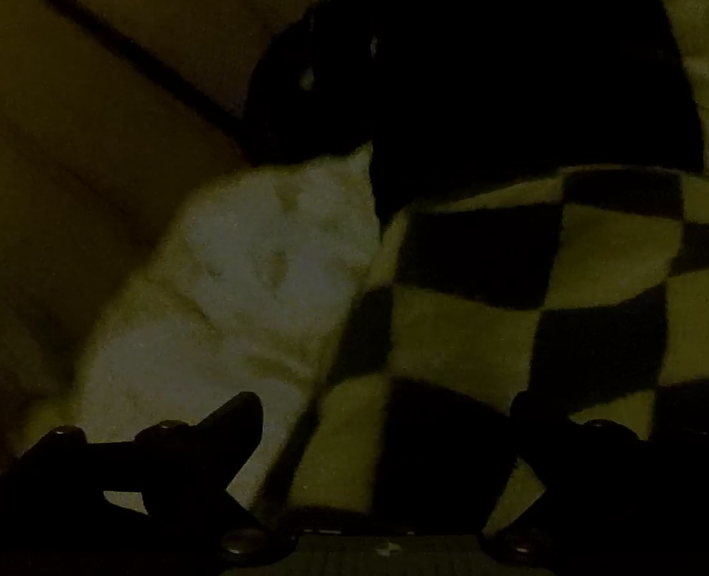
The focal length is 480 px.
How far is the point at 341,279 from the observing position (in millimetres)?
251

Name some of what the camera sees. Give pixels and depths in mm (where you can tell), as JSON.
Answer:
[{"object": "checkered garment", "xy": [598, 302]}, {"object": "dark bulky mass", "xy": [502, 70], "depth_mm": 246}]

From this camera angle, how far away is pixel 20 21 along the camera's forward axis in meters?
0.970

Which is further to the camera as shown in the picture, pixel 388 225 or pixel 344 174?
pixel 344 174

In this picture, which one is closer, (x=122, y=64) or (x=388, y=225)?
(x=388, y=225)

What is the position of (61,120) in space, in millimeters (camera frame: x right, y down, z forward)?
(-807, -451, 1094)

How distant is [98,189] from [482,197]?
1242 millimetres

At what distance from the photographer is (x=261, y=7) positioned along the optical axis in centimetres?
127.8

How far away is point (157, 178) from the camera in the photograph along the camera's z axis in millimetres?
1249

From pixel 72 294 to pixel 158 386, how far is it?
1150 millimetres

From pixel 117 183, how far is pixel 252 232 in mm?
1109

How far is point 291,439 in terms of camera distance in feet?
0.656

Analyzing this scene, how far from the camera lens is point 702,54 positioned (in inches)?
7.81

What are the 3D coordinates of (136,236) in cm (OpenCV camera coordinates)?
(-61.2, -14.3, 125.7)

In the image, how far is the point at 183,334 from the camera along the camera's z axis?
259 mm

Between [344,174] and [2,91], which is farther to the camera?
[2,91]

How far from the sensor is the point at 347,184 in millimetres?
315

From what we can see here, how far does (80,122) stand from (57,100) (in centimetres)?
9.8
